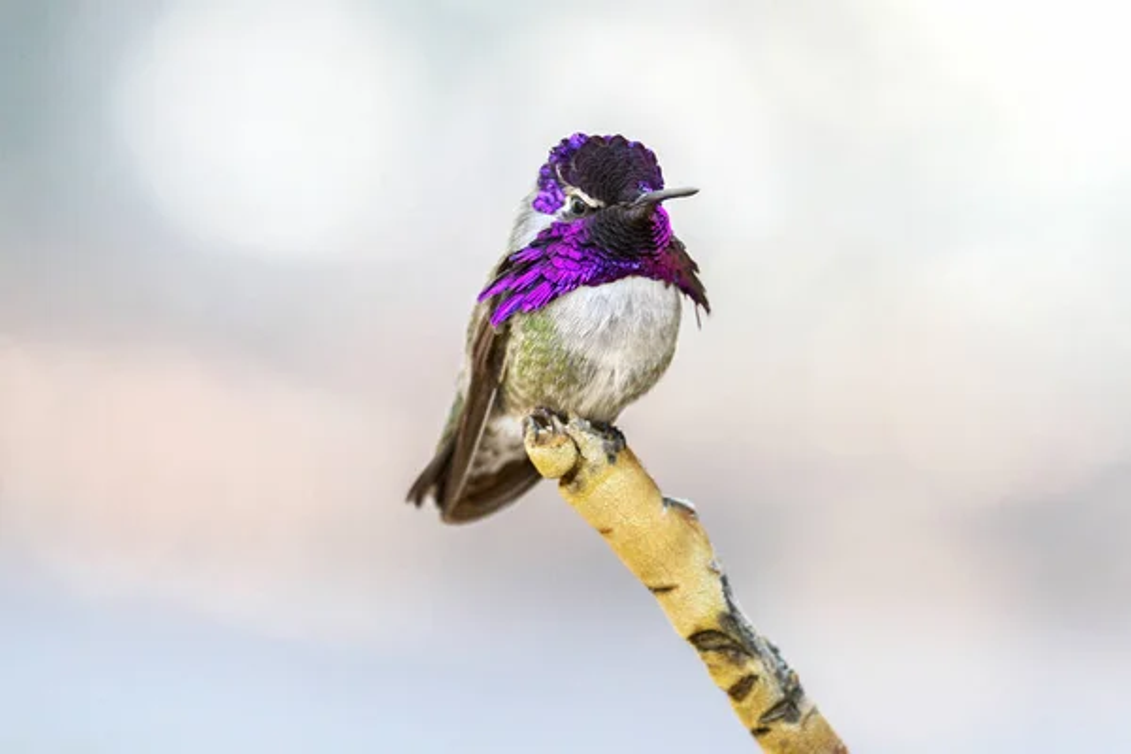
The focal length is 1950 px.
(1) Looking at the picture, what's the actual width of the hummingbird at [566, 319]? Use a full sentence.
Solution: The width of the hummingbird at [566, 319] is 3.4 cm.
